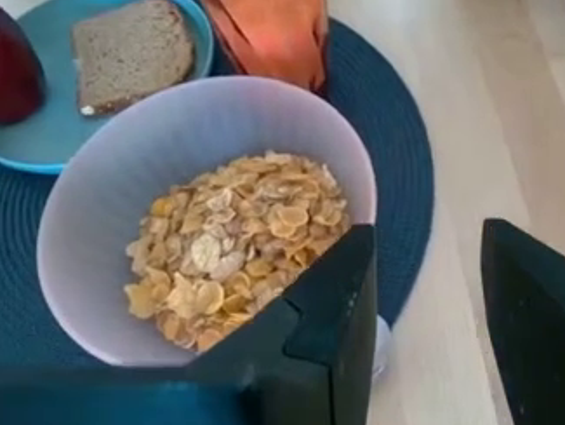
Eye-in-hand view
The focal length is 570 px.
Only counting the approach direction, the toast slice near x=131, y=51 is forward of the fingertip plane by 346 millimetres.
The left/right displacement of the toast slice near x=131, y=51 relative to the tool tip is 193 millimetres to the left.
